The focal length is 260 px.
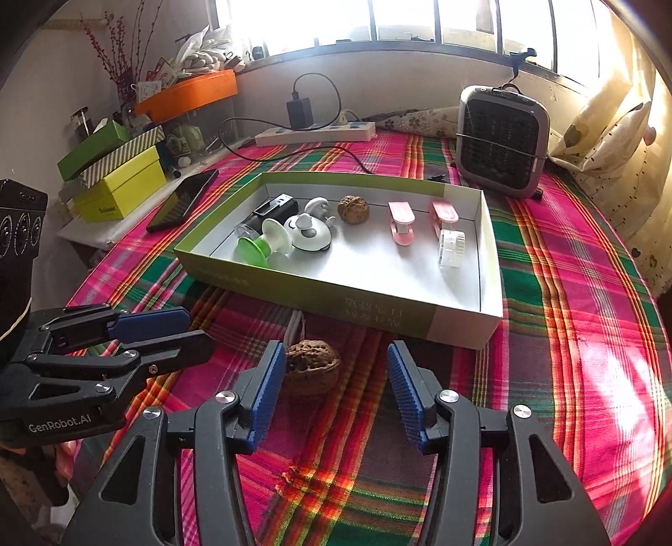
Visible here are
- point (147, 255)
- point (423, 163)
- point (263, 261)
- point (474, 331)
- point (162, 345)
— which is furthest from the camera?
point (423, 163)

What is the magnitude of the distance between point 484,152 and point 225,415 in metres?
0.343

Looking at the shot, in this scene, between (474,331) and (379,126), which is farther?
(379,126)

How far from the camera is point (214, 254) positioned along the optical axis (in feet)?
0.759

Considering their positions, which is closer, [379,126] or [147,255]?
[147,255]

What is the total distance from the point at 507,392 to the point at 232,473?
0.145 m

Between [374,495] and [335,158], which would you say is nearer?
[374,495]

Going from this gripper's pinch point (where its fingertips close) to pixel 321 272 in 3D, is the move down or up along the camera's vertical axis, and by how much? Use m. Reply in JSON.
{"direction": "up", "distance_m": 0.044}

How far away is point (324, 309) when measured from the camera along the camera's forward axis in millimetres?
162

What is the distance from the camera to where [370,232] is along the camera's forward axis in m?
0.228

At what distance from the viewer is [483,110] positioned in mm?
213

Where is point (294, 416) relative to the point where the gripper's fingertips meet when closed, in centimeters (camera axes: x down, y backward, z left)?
(3.7, 0.2, 2.3)

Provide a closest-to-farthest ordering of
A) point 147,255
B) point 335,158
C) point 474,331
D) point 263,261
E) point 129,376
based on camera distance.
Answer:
point 129,376, point 474,331, point 263,261, point 147,255, point 335,158

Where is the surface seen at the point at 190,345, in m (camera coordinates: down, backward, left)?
(0.033, -0.117, 0.075)

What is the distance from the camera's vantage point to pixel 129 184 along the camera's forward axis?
36.6 cm

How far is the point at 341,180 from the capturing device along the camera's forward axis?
251 millimetres

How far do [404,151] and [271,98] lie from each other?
0.404 meters

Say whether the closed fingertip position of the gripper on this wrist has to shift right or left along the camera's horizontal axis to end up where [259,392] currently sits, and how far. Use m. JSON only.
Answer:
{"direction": "left", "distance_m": 0.027}

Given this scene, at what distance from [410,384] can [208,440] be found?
0.228 feet

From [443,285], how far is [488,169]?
0.195 metres

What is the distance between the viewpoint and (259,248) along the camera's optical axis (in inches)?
7.17

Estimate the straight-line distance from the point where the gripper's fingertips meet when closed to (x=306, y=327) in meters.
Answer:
0.043

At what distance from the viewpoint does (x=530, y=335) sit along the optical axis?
5.41 inches

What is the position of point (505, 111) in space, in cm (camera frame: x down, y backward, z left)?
(-19.1, -19.4, -19.3)

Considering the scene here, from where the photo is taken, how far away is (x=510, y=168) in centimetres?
23.3

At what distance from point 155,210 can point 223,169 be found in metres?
0.152

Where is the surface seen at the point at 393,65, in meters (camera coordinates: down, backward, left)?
(-0.467, -0.401, -0.128)
